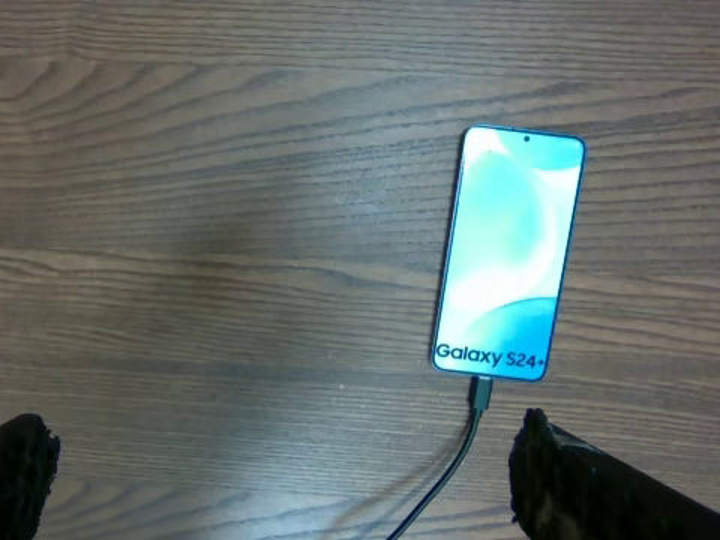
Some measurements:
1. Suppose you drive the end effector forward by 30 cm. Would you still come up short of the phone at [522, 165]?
no
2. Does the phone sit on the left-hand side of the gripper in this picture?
no
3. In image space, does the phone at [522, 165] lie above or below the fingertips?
above
